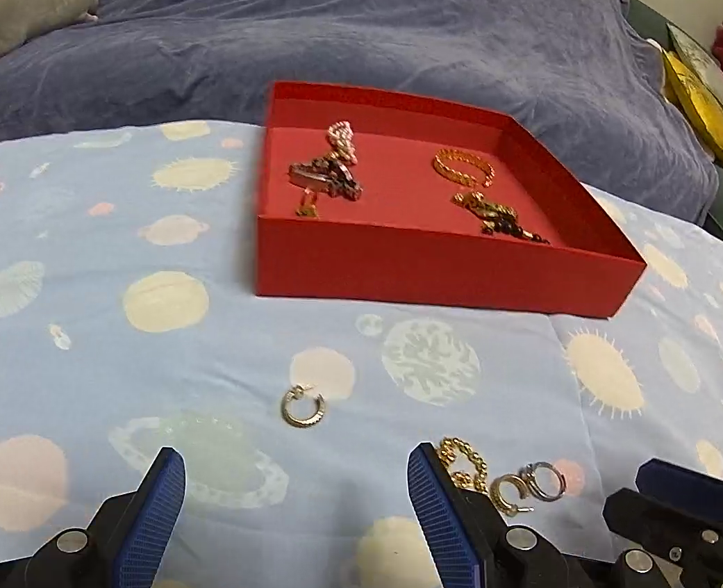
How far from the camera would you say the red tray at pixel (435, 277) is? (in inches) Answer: Roughly 8.8 in from the viewpoint.
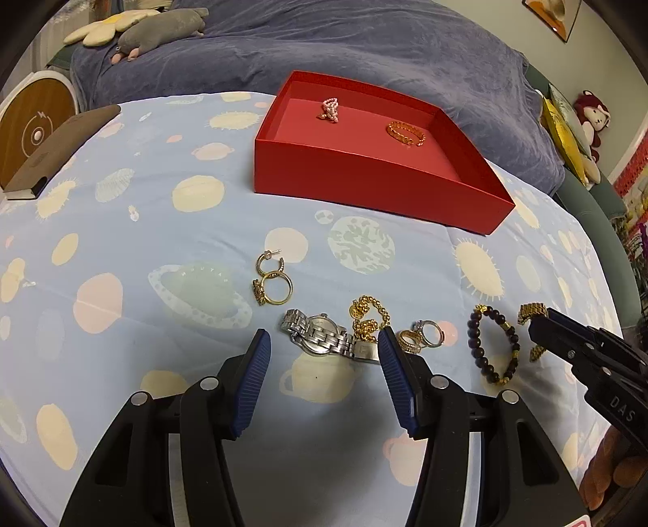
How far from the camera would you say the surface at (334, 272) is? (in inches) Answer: Roughly 6.5 in from the viewpoint.
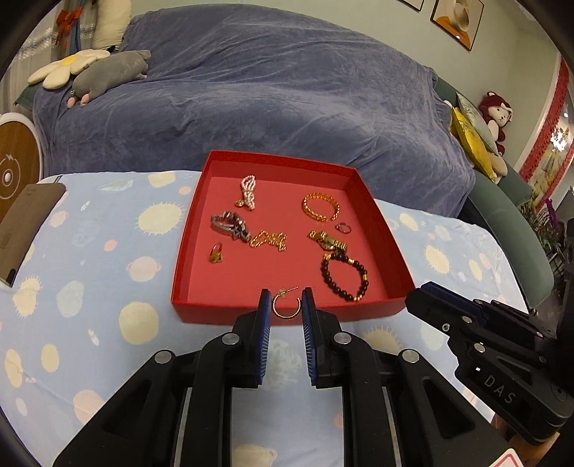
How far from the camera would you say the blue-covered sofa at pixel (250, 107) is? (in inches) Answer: Roughly 24.9 in from the viewpoint.
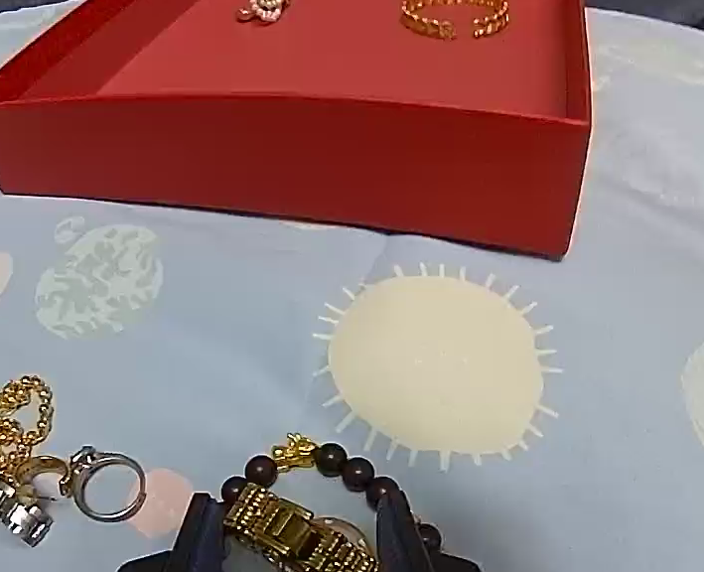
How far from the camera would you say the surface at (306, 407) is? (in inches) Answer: Roughly 6.3 in from the viewpoint.
